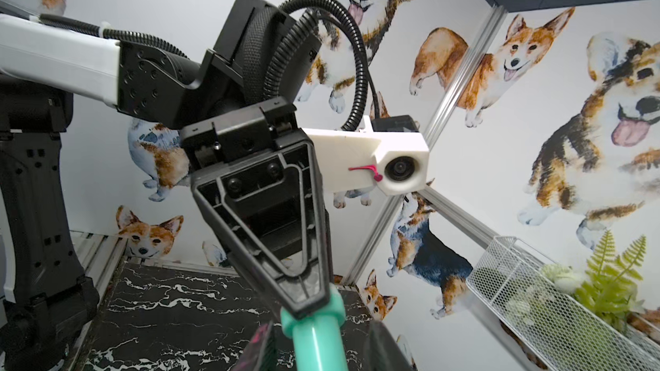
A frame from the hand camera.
Operator: How far apart are the jaw tips and the teal cap seen at (x=314, y=331)?
Robot: Approx. 5 mm.
